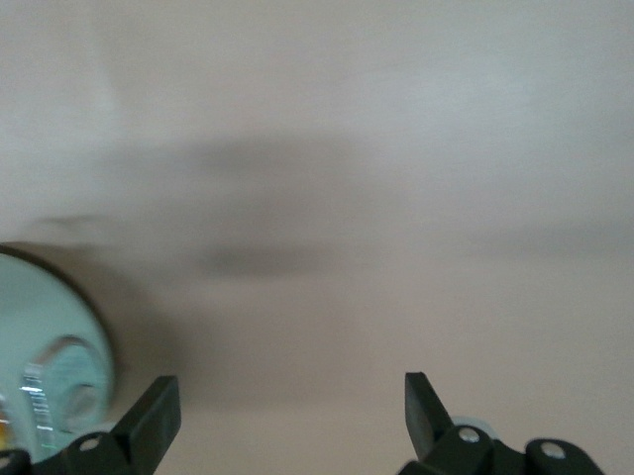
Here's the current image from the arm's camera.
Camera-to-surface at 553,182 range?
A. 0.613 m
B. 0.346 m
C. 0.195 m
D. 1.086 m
B.
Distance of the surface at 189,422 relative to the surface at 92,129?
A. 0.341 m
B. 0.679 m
A.
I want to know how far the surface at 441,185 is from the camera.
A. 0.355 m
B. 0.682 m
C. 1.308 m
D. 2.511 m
A.
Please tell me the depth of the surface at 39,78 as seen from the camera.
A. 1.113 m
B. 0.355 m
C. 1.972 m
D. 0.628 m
B.
